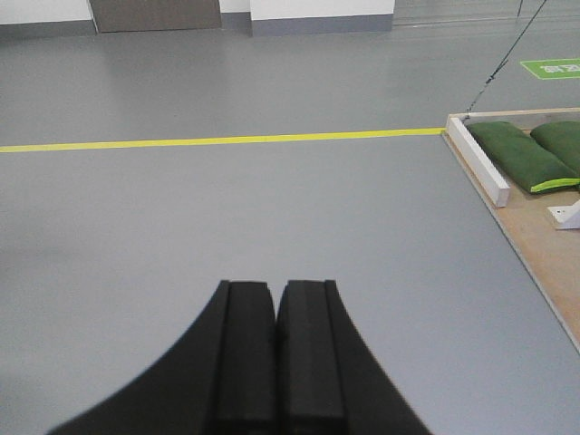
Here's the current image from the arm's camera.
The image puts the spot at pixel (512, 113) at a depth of 1.85 metres.
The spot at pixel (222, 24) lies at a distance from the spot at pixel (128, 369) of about 2.80 metres.
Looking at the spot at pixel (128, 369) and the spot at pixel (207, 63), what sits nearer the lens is the spot at pixel (128, 369).
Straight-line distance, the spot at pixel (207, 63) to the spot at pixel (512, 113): 1.74 metres.
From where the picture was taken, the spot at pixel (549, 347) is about 1.08 metres away.
